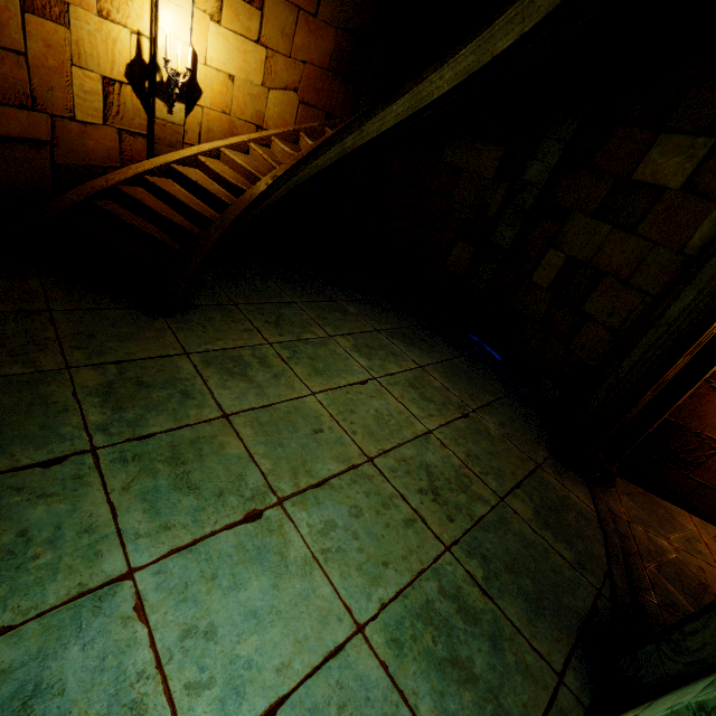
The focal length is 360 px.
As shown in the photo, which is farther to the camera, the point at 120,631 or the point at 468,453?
the point at 468,453

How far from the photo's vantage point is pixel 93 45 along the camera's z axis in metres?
4.89

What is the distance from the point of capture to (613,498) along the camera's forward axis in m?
4.86

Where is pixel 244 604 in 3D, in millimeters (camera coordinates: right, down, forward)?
(-761, 1654, 2400)

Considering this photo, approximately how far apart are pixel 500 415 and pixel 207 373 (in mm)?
4255

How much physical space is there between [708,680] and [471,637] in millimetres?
1770

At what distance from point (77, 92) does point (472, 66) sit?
5.39m

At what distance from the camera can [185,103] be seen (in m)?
5.96

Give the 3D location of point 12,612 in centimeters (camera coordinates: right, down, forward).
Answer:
(-193, 143, 201)

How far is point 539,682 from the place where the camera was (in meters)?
2.61

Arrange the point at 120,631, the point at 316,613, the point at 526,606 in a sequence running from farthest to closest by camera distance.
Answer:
the point at 526,606
the point at 316,613
the point at 120,631

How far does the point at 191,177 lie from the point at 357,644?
647 centimetres

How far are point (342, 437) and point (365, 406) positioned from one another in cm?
71

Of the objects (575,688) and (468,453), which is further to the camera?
(468,453)

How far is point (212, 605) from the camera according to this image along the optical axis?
2.34m

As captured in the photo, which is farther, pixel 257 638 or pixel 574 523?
pixel 574 523

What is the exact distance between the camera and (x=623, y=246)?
5328 millimetres

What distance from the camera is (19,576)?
2141 mm

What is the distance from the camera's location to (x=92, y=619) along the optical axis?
2.09 metres

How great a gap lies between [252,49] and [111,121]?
2.67 metres

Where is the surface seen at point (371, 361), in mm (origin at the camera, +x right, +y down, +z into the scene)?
(219, 61, 5594)

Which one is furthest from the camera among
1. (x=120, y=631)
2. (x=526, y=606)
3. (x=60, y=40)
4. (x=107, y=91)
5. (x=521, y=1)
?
(x=107, y=91)

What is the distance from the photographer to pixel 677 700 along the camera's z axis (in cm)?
126
